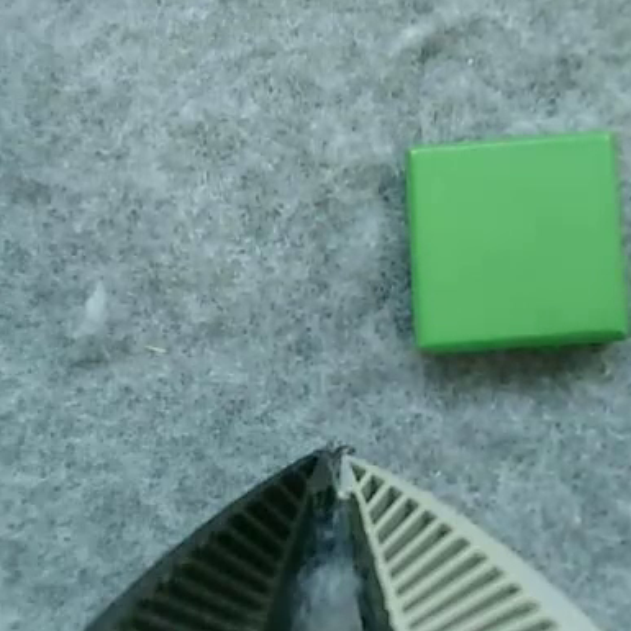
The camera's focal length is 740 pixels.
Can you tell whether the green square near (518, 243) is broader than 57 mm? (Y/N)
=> N
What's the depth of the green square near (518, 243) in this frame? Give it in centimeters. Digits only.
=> 12.2
